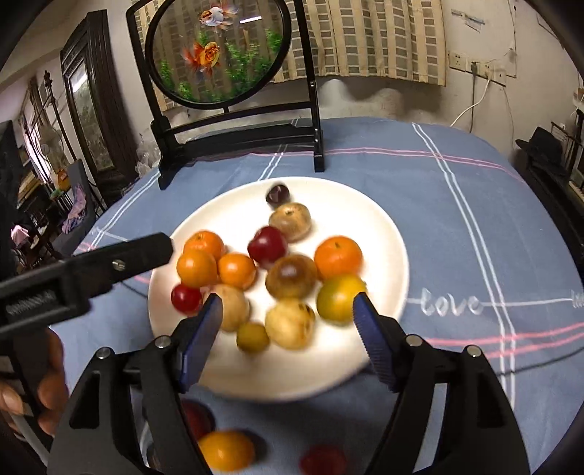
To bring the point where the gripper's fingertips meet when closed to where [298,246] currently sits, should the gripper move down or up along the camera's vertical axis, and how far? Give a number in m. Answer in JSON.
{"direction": "up", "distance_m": 0.029}

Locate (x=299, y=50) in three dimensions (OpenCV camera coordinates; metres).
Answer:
(0.039, -0.728, 0.641)

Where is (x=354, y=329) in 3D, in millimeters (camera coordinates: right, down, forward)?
(52, 73, 164)

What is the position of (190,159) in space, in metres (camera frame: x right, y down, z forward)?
(-0.253, -0.201, 0.509)

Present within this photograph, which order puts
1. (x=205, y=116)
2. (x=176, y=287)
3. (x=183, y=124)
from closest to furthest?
1. (x=176, y=287)
2. (x=183, y=124)
3. (x=205, y=116)

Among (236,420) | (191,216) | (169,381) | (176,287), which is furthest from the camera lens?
(191,216)

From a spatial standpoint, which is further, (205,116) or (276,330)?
(205,116)

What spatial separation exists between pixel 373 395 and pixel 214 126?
4.201ft

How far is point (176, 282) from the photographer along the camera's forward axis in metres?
0.222

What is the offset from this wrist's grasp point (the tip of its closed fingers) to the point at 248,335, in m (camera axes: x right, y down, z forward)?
(-0.032, 0.037, 0.028)

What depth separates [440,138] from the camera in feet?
1.197

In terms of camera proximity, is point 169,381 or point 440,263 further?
point 440,263

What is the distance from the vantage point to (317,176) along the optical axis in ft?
1.166

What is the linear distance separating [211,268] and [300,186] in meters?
0.153

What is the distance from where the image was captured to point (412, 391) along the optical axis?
0.159ft

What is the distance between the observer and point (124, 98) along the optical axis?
0.975 metres

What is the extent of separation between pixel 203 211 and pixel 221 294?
0.140m

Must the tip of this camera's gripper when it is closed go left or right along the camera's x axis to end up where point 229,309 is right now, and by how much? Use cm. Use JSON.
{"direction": "left", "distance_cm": 4.9}

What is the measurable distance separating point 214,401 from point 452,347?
0.202m

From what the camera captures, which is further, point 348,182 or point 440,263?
point 348,182

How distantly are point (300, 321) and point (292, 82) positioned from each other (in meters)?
1.015

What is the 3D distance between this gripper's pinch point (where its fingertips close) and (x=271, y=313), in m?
0.037

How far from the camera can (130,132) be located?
1.149m

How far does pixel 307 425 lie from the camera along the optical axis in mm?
121

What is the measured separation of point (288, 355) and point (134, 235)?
0.324 metres

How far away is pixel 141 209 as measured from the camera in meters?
0.378

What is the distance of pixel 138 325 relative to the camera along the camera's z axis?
198 mm
